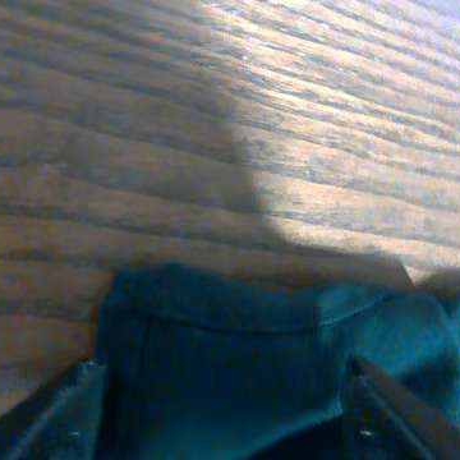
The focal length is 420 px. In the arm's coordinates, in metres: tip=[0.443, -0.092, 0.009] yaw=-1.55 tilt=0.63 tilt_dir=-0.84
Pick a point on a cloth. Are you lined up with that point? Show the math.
Cloth: at (212, 382)
Spot straight below the gripper: (187, 360)
Gap right in the image ≈ 0.006 m
Gap up in the image ≈ -0.006 m
Image right, in the arm's axes = (cos(yaw), sin(yaw)) = (cos(-1.55), sin(-1.55)) = (0.021, -1.000)
Image up, in the arm's axes = (-sin(yaw), cos(yaw)) = (1.000, 0.021)
Move = gap right × image right + gap up × image up = 0.006 × (0.021, -1.000) + (-0.006) × (1.000, 0.021) = (-0.006, -0.006) m
New position = tip + move = (0.443, -0.092) + (-0.006, -0.006) = (0.437, -0.098) m
Length of the move = √((-0.006)² + (-0.006)²) = 0.008 m
Lined up (within 0.02 m)? 0.008 < 0.02, so yes
